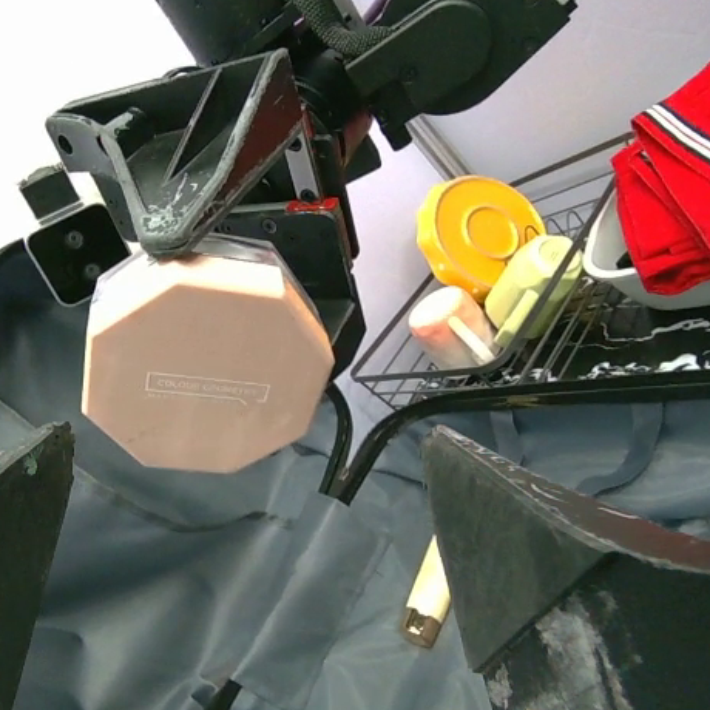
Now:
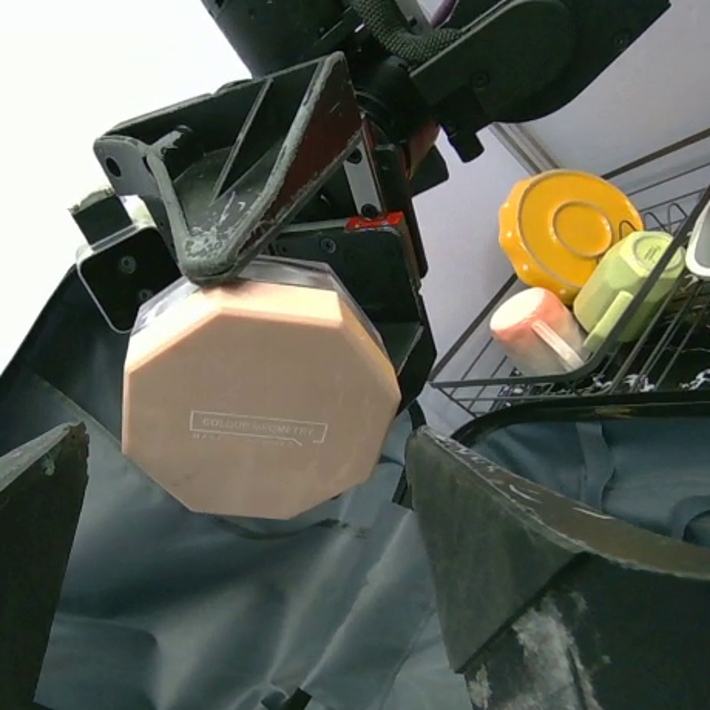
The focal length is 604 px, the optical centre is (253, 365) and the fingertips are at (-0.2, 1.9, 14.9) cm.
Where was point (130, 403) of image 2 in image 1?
[91, 366]
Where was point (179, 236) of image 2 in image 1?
[136, 213]
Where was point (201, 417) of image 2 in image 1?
[156, 378]
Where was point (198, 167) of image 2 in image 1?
[149, 148]
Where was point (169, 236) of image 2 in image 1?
[121, 213]
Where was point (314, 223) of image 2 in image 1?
[257, 205]
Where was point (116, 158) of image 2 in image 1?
[68, 135]
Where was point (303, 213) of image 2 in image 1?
[248, 196]
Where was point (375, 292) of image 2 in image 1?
[311, 270]
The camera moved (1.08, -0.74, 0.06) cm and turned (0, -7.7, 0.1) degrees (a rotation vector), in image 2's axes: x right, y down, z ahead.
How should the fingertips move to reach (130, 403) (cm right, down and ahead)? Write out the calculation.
Same point in image 1: (91, 366)
Lens distortion: small
Without the rotation = (91, 366) rotated by (0, 7.7, -0.1) degrees = (175, 366)
Shift in x = 175 - 130 = 45 px
Pixels from centre = 175 - 253 = -78 px
Depth = (focal length · move right - pixels from centre · move ahead) / shift = (604 · 1.08 - (-78) · 0.06) / 45 = (652.32 - (-4.68)) / 45 = 657 / 45 = 14.6 cm
Right of the camera = (x - centre x) · depth / focal length = (130 - 253) · 14.6 / 604 = -3.0 cm
Down from the camera = (y - centre y) · depth / focal length = (403 - 365) · 14.6 / 604 = 0.9 cm
Offset = (right, down, depth) - fingertips = (-3.0, 0.9, 14.6) - (-0.2, 1.9, 14.9) = (-2.8, -1.0, -0.3) cm
Between the fingers? maybe
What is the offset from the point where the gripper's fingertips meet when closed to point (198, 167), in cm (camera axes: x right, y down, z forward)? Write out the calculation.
Same point in image 1: (149, 148)
Lens distortion: small
Without the rotation = (149, 148) rotated by (0, 7.7, -0.1) degrees = (231, 151)
Shift in x = 231 - 198 = 33 px
Pixels from centre = 231 - 253 = -22 px
Depth = (focal length · move right - pixels from centre · move ahead) / shift = (604 · 1.08 - (-22) · 0.06) / 33 = (652.32 - (-1.32)) / 33 = 653.64 / 33 = 19.8 cm
Right of the camera = (x - centre x) · depth / focal length = (198 - 253) · 19.8 / 604 = -1.8 cm
Down from the camera = (y - centre y) · depth / focal length = (167 - 365) · 19.8 / 604 = -6.5 cm
Offset = (right, down, depth) - fingertips = (-1.8, -6.5, 19.8) - (-0.2, 1.9, 14.9) = (-1.6, -8.4, 4.9) cm
Between the fingers? no
